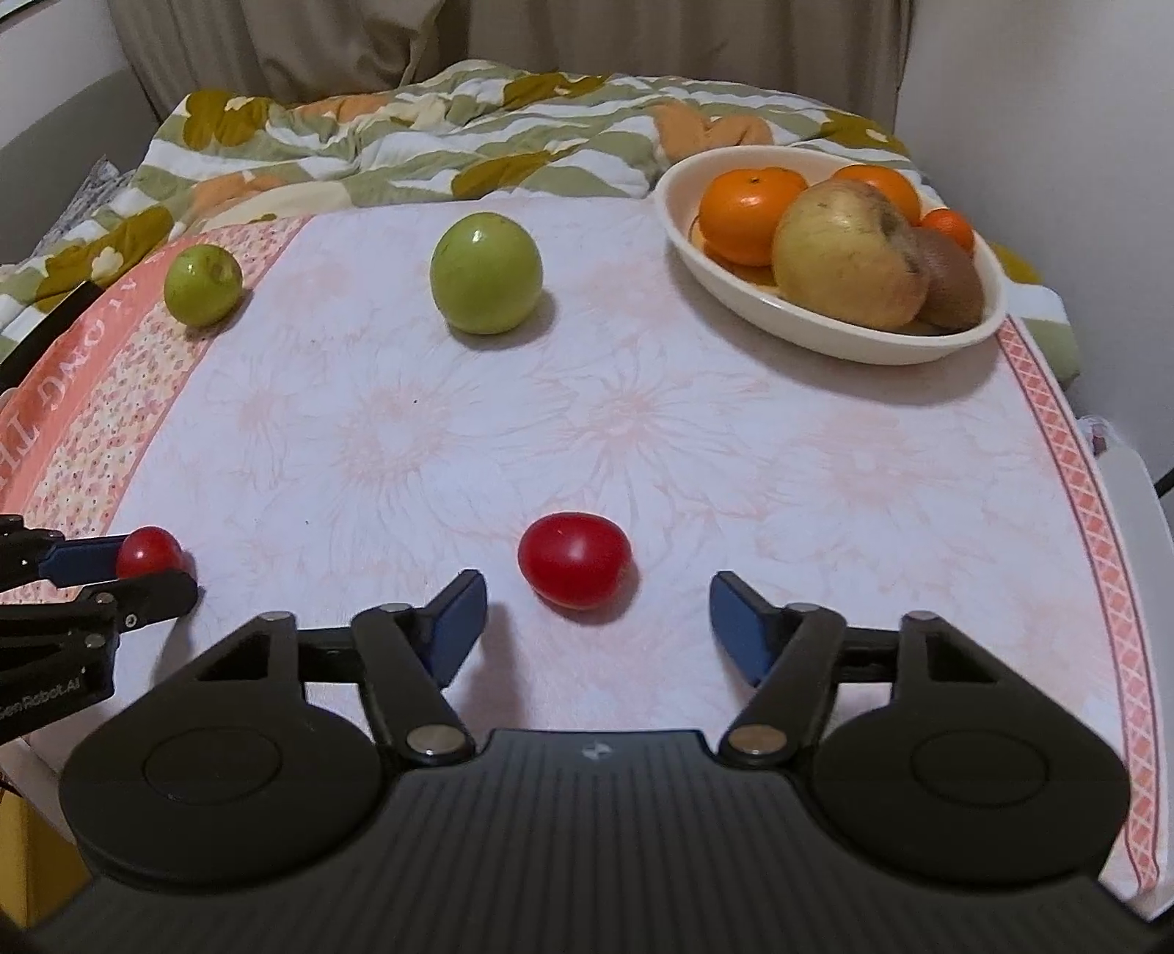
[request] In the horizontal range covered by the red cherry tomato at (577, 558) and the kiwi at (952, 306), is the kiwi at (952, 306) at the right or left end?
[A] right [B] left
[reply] A
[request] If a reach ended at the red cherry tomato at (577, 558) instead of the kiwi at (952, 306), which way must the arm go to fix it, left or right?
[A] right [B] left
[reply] A
